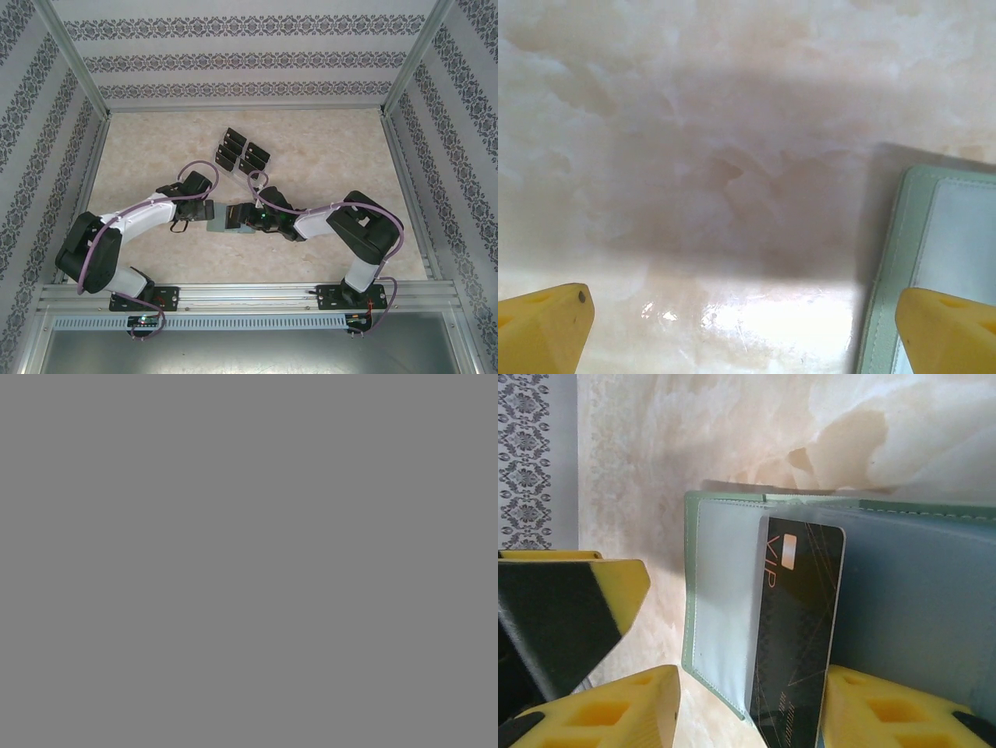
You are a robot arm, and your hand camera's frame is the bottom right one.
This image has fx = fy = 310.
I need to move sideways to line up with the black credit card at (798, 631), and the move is 1.4 cm right.
